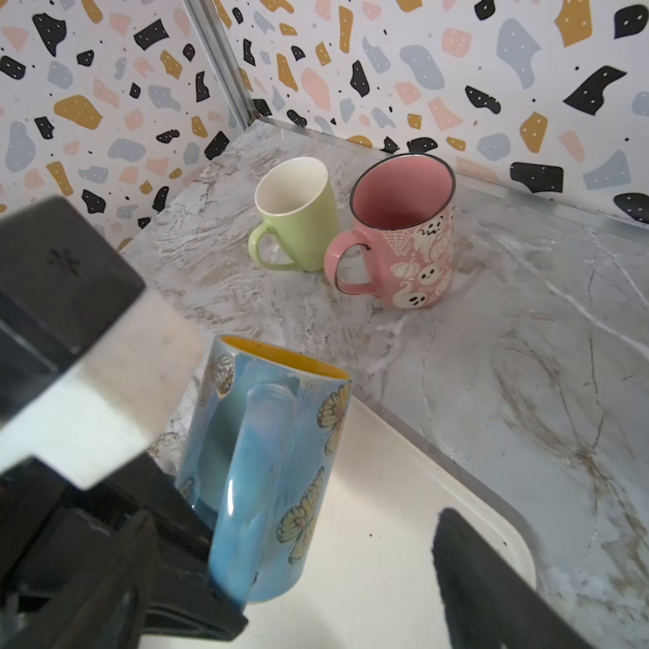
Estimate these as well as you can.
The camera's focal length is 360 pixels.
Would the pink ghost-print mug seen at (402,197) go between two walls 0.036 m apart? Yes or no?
No.

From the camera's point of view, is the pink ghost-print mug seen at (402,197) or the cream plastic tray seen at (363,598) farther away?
The pink ghost-print mug.

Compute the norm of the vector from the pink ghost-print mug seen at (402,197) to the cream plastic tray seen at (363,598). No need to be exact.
0.32 m.

